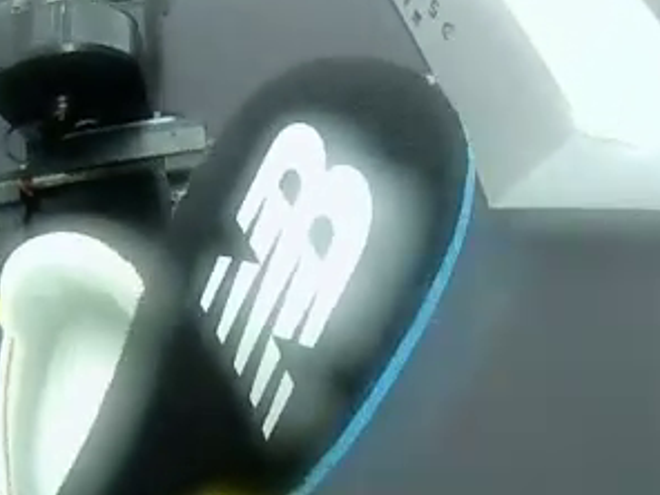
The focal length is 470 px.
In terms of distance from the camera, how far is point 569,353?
0.300 meters

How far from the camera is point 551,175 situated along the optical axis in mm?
277

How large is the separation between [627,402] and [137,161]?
1.223ft

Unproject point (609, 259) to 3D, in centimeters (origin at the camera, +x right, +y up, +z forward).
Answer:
(23.5, 0.1, 34.5)

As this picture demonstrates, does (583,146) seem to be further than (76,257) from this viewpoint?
Yes

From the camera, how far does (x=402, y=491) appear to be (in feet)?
0.773

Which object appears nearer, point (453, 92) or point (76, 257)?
point (76, 257)

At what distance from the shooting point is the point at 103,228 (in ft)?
0.743

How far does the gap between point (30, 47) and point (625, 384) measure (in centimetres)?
41.9

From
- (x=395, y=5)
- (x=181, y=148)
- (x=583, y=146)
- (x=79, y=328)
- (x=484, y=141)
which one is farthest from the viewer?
(x=395, y=5)

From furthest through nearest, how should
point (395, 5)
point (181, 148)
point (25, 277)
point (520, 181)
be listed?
point (395, 5) > point (520, 181) > point (181, 148) > point (25, 277)

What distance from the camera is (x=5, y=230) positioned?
0.687 ft

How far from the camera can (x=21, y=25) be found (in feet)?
0.466

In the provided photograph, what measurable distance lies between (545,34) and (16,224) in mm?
335

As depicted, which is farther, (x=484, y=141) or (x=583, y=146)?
(x=484, y=141)

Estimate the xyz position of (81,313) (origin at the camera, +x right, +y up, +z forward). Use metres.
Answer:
(-0.092, -0.023, 0.157)

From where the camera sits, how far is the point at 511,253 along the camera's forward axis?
316 millimetres

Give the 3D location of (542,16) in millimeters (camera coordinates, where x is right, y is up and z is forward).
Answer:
(151, 163, 275)

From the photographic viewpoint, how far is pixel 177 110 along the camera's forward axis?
0.294m

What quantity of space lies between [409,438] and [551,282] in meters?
0.160

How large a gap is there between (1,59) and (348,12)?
11.93 inches

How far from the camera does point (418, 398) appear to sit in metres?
0.259

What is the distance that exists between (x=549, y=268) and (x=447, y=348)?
0.370ft
